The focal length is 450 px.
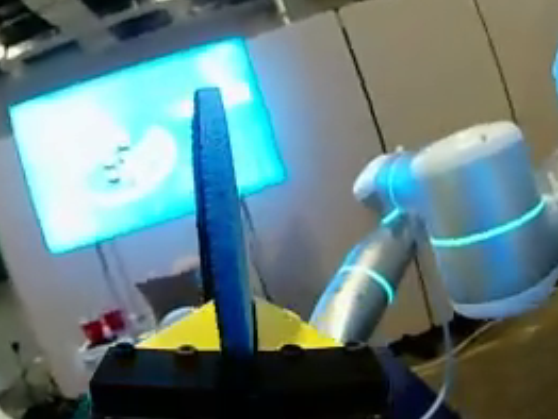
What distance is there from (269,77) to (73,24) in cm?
487.1

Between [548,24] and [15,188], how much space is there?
3.317 metres

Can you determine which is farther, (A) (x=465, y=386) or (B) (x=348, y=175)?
(B) (x=348, y=175)

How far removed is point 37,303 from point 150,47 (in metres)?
4.813

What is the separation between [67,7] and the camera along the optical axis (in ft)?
17.233

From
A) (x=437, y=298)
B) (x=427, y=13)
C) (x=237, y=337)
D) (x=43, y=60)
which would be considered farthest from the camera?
(x=43, y=60)

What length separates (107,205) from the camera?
1.729m

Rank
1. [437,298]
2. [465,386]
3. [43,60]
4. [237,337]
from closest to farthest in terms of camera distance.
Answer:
1. [237,337]
2. [465,386]
3. [437,298]
4. [43,60]

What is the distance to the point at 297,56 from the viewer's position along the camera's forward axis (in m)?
2.119

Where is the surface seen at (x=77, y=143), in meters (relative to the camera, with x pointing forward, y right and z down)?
(1.669, -0.807, -0.246)

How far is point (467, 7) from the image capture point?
2.116 meters

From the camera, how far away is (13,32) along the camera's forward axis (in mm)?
5661

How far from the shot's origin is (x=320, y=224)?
2272 mm

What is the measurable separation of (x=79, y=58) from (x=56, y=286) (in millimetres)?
4951

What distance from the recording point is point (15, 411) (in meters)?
2.766

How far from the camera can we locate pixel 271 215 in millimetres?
2257

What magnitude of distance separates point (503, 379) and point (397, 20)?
1.844 meters

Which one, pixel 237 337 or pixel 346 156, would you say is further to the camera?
pixel 346 156

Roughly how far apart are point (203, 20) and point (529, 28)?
5122 mm

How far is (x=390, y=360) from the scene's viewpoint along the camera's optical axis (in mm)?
1064

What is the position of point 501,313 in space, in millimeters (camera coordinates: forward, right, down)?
(389, 212, 107)

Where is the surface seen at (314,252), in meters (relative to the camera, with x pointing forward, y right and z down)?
(2.296, 0.179, 0.220)

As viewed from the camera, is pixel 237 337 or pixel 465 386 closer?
pixel 237 337
